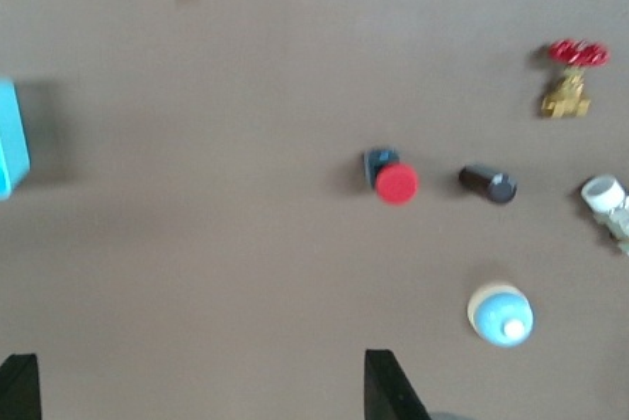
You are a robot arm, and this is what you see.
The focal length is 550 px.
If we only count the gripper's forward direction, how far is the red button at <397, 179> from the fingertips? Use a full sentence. Depth-wise, along the approach, the red button at <397, 179> lies in front of the fingers by 0.337 meters.
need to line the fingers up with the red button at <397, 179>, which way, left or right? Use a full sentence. To line up with the red button at <397, 179>, the gripper must shift right.
